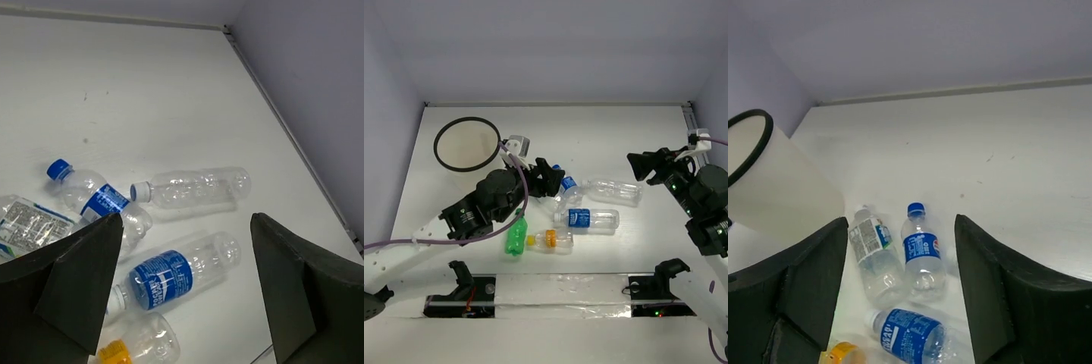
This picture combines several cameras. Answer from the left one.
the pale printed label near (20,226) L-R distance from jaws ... left: 189 millimetres
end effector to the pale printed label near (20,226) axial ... 89 millimetres
